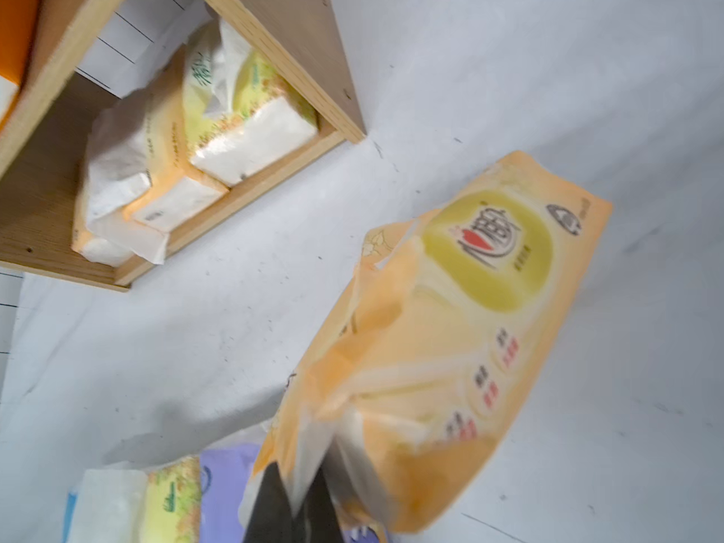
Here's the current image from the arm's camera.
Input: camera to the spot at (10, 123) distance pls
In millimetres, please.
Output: 186 millimetres
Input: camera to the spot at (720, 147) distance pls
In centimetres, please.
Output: 18.3 centimetres
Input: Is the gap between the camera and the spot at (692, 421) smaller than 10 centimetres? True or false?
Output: false
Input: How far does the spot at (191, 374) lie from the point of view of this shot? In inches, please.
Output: 12.5 inches
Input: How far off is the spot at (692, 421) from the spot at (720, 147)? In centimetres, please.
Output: 10.3 centimetres
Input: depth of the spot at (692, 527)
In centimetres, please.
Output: 16.0 centimetres
